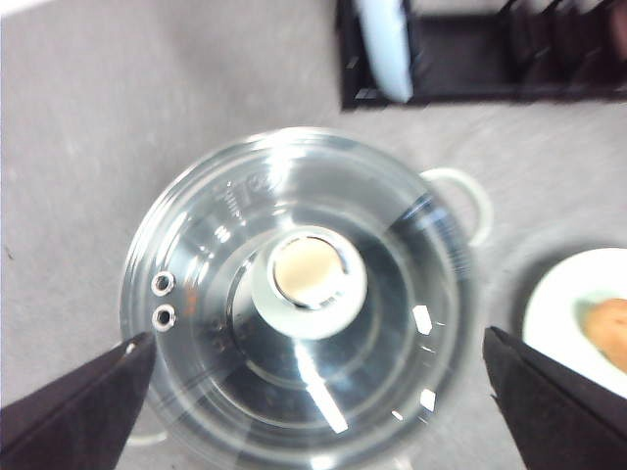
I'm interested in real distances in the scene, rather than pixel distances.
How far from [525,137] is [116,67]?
0.475 m

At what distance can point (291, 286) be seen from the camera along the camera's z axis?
0.248 meters

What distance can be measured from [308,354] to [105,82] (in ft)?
1.253

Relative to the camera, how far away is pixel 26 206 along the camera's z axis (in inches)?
18.16

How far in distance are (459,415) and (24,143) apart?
20.79 inches

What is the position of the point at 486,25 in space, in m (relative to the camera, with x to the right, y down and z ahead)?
(0.193, -0.251, 0.539)

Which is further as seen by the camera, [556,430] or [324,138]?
[324,138]

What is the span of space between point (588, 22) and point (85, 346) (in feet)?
2.096

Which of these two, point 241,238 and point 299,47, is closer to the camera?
point 241,238

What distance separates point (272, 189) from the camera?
0.367m

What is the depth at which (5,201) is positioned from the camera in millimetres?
462

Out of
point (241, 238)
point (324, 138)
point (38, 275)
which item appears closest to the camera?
point (324, 138)

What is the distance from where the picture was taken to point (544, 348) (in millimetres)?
438

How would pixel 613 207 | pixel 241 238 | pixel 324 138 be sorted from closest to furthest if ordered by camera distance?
1. pixel 324 138
2. pixel 241 238
3. pixel 613 207

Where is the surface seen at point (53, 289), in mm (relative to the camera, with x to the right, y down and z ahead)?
(-266, 54, 436)

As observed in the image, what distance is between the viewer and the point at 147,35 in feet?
1.731

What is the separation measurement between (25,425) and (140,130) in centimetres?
46.0

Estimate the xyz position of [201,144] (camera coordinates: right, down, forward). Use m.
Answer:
(-0.137, -0.099, 0.489)

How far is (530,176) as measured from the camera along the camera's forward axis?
0.494 metres

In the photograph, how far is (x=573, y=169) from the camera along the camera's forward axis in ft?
1.635

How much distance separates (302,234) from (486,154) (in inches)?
12.67

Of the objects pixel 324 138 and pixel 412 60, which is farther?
pixel 412 60

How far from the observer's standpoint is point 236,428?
292 mm
